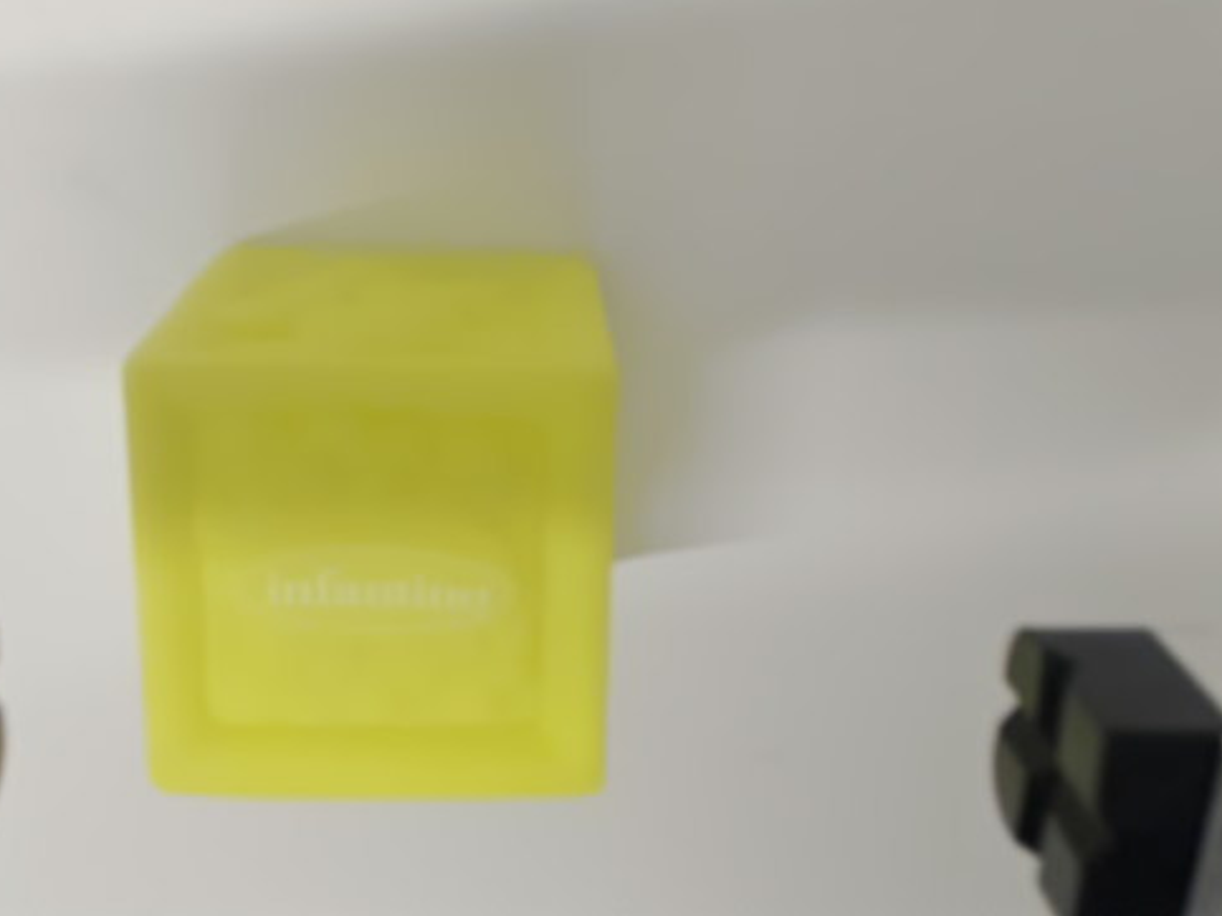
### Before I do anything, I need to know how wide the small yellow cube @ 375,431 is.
57 mm

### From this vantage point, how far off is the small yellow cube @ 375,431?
149 mm

